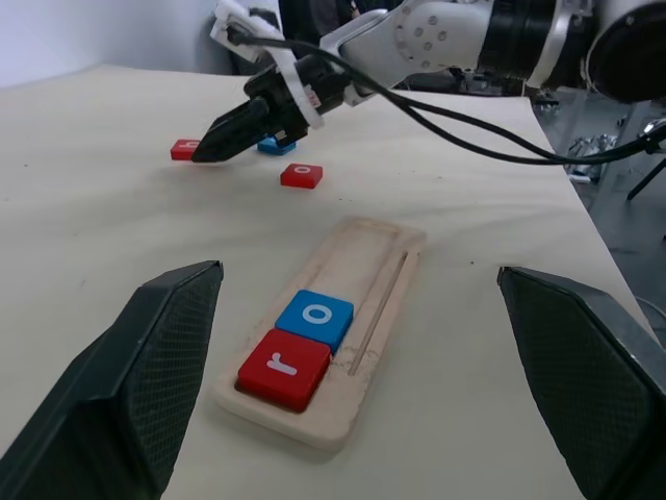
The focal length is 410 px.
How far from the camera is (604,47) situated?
0.23 meters

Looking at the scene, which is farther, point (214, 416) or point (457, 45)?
point (457, 45)

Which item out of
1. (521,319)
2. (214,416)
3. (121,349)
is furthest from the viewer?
(214,416)

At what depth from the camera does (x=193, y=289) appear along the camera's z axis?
0.08 m

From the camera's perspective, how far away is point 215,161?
36.4cm

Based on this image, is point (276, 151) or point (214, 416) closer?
point (214, 416)

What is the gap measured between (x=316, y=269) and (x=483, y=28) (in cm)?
18.8

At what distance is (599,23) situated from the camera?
23.3 centimetres

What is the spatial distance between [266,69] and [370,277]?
0.632 feet

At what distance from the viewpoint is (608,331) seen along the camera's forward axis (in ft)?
0.21

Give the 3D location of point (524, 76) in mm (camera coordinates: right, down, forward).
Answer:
(129, -119, 272)

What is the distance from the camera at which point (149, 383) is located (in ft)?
0.20

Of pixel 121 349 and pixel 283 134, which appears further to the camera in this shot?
pixel 283 134

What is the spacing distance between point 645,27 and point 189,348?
27.3 cm

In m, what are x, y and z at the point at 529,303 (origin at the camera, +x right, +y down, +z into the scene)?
(0.042, 0.011, 0.088)

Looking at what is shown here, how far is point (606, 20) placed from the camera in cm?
22.9

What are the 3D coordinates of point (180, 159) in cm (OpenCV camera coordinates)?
(-13.9, -8.5, 37.2)

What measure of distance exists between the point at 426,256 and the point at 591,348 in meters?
0.18

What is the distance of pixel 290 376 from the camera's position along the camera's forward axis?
152mm

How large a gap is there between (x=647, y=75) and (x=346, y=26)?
0.20m

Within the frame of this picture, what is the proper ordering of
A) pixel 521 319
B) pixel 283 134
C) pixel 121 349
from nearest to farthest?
pixel 121 349 → pixel 521 319 → pixel 283 134

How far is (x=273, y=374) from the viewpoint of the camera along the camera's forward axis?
153 millimetres

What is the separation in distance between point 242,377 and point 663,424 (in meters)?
0.12
